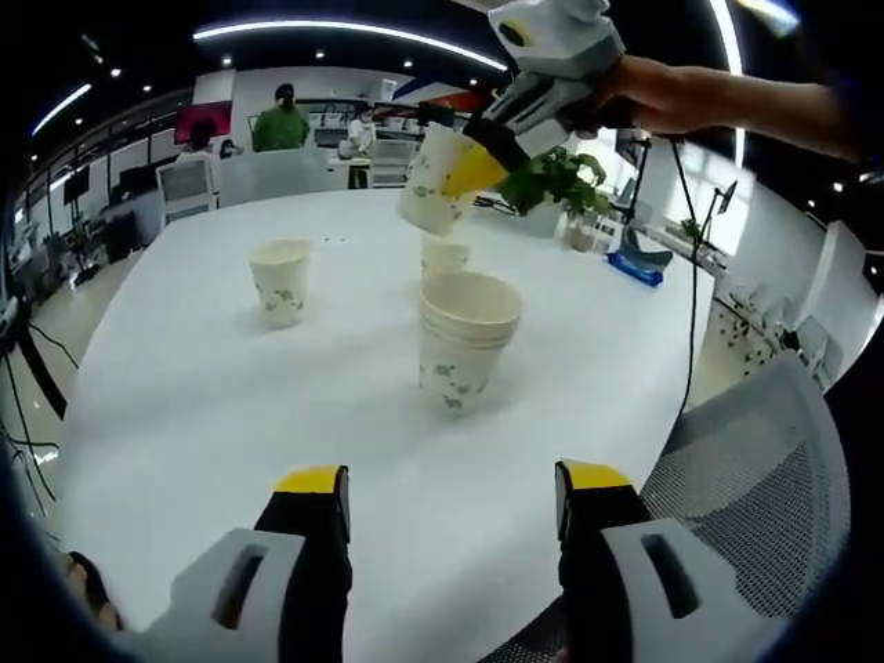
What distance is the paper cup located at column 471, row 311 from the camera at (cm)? About 23.6 cm
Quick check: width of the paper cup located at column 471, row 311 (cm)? About 6.0 cm
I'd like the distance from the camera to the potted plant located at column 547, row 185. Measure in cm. About 70.6 cm
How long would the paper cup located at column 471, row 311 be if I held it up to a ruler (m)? About 0.113 m
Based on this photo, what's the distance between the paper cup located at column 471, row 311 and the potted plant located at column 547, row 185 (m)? About 0.660 m
